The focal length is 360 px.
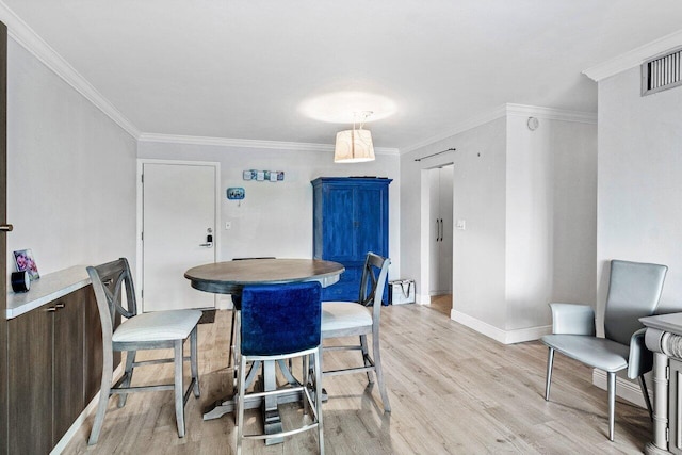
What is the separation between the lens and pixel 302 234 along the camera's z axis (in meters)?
5.29

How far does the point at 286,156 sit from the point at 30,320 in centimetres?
391

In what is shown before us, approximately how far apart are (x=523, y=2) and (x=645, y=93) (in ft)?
4.19

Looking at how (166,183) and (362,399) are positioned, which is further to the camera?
(166,183)

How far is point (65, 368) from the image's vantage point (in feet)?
6.42

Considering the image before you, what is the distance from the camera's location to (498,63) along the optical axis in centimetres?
256

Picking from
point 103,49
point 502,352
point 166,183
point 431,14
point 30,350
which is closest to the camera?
point 30,350

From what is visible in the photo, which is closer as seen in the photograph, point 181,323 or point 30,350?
point 30,350

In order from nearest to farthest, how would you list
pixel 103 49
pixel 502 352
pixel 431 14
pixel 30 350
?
pixel 30 350 → pixel 431 14 → pixel 103 49 → pixel 502 352

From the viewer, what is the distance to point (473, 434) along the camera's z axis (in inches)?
82.5

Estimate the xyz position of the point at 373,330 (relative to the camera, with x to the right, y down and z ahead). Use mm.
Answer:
(212, 675, 2320)

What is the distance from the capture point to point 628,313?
7.66 ft

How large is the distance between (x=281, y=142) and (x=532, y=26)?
11.8ft

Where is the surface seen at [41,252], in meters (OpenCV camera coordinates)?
(-1.89, 0.15, 2.24)

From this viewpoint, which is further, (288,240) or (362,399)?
(288,240)

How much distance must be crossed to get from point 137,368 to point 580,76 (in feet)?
14.2

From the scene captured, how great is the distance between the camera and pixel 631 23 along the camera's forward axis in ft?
6.81

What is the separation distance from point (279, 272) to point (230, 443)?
101 cm

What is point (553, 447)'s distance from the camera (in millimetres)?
1970

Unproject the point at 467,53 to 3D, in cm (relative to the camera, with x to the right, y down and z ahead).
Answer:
(85, -118, 241)

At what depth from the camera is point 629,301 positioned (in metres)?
2.34

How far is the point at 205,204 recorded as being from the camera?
4855 millimetres

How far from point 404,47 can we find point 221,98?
1794mm
